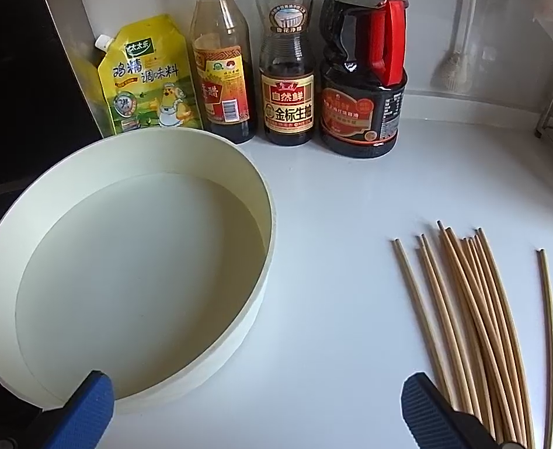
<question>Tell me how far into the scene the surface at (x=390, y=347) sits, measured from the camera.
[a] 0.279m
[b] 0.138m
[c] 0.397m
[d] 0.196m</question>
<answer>a</answer>
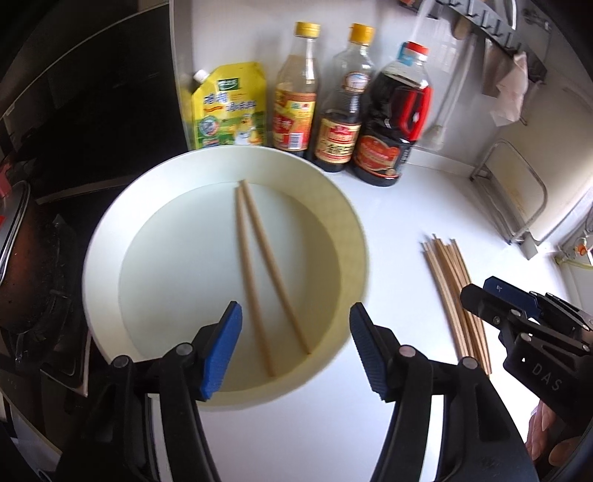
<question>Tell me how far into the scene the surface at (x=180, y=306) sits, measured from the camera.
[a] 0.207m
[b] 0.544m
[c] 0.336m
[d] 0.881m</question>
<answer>a</answer>
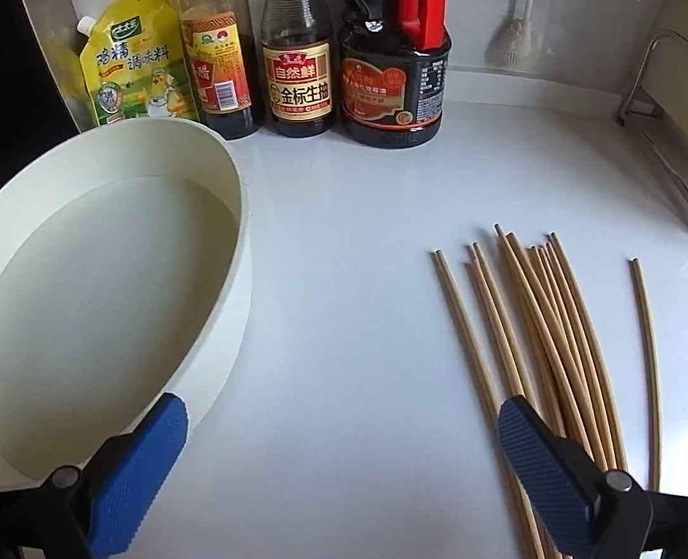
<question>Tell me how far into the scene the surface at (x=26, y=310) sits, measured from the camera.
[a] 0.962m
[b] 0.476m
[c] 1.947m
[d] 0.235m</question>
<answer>d</answer>
